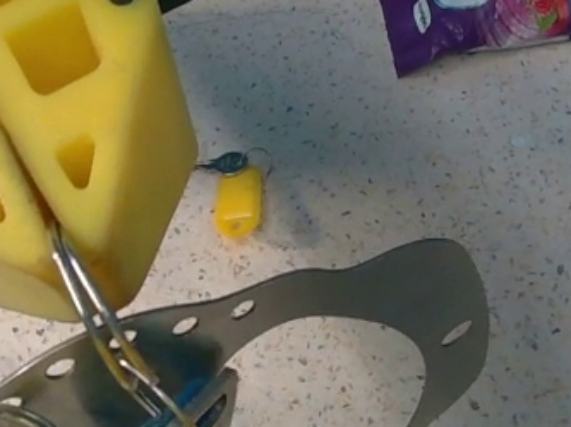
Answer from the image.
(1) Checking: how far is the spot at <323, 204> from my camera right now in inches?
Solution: Roughly 13.0 inches from the viewpoint.
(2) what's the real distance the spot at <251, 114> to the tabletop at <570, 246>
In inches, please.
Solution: Around 6.7 inches.
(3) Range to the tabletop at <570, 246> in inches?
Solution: Close to 12.2 inches.
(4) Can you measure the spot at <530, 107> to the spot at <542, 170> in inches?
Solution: 1.6 inches
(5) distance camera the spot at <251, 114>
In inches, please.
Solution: Depth: 14.4 inches.
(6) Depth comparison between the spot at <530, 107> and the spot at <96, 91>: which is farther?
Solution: Probably the spot at <530, 107>.
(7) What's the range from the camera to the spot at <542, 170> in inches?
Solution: Looks like 13.1 inches.
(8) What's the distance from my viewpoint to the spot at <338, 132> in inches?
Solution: Its depth is about 13.9 inches.
